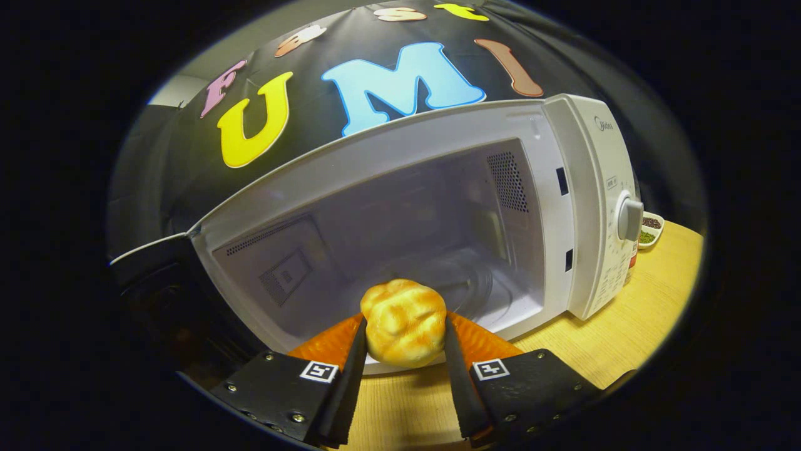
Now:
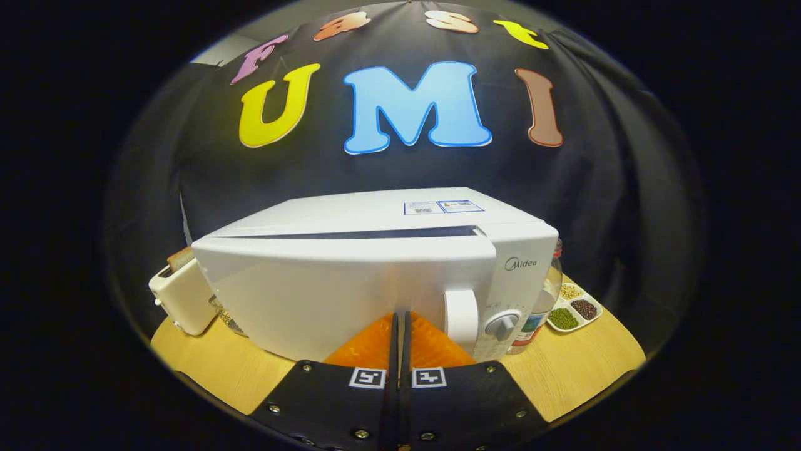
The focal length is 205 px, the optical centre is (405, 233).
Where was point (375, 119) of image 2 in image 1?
[366, 102]
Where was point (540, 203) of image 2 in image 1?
hidden
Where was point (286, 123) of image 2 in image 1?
[273, 130]
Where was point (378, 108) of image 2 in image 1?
[366, 92]
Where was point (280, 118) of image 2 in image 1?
[264, 129]
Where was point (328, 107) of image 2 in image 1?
[313, 104]
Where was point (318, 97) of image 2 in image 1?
[298, 102]
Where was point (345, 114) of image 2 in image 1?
[333, 107]
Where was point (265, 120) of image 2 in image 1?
[248, 136]
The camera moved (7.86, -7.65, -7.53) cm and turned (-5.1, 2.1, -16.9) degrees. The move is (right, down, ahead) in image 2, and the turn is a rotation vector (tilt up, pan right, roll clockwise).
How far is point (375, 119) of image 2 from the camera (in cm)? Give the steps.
In image 1: (366, 102)
Lens distortion: too large to triangulate
Depth ~ 41.0 cm
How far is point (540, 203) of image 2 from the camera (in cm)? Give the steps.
In image 1: hidden, so can't triangulate
Depth ~ 46.8 cm
